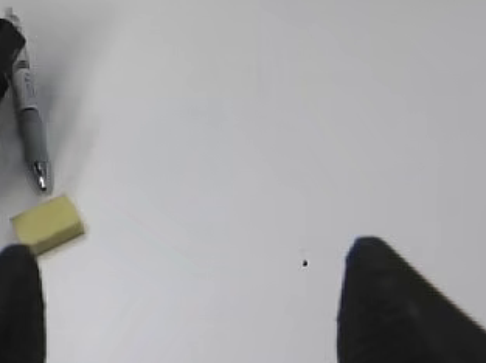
How wide is the eraser at x=48, y=225, for grasping purposes? Reply in plain English. -> I'd put it at 0.029 m.
distance from camera to the eraser at x=48, y=225? Reply in plain English. -> I'd say 0.362 m.
